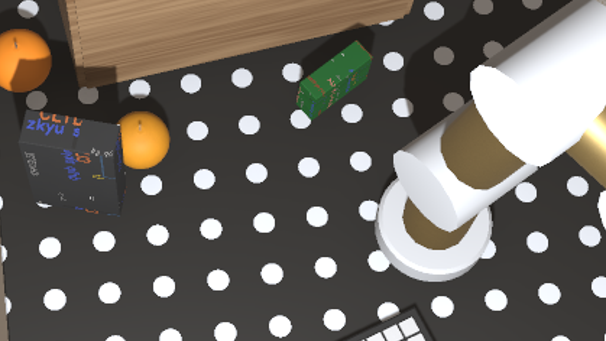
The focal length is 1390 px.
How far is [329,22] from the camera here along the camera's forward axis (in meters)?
1.574

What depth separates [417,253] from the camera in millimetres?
1479

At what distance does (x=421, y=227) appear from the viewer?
1.442 meters

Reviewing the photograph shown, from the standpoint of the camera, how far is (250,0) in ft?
4.818

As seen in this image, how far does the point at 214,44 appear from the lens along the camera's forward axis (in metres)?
1.541
